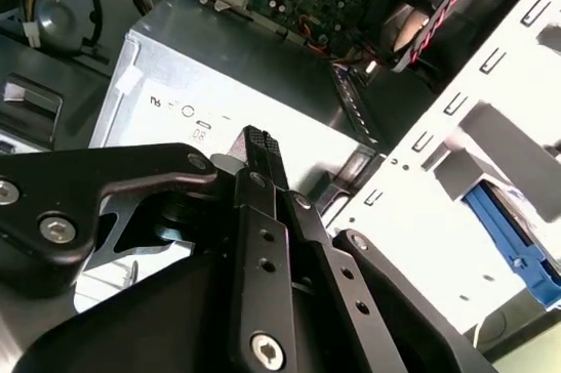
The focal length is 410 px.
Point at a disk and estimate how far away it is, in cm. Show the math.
Pixel: (515, 248)
Opposite edges: (502, 253), (530, 233)
Size in pixels = sqrt((530 - 502)**2 + (253 - 233)**2) = 34 px
Real size ~ 2.5 cm
Depth = focal length * real size / size in pixels = 410 * 2.5 / 34 = 30.1 cm
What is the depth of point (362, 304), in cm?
8.6
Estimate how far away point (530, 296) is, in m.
1.635
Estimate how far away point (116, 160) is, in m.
0.098
